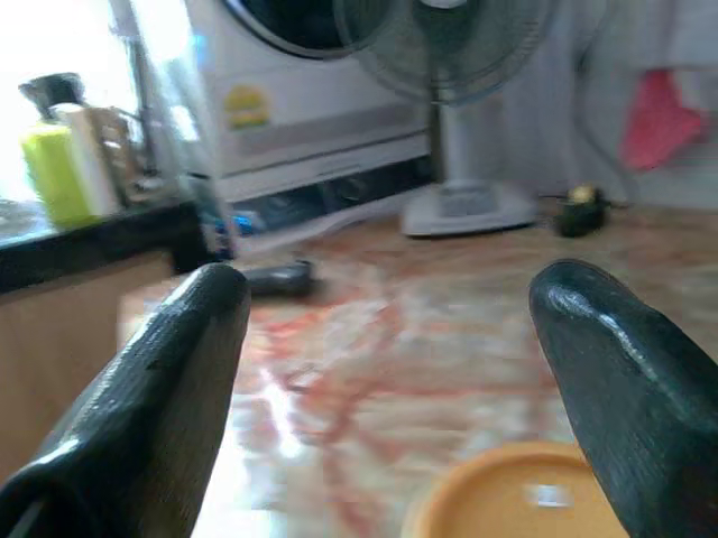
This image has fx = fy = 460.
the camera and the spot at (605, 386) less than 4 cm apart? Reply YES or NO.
NO.

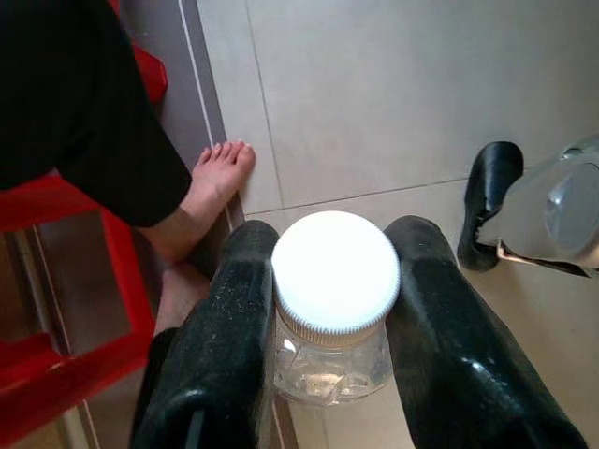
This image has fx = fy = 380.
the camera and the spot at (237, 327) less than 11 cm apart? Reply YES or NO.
YES.

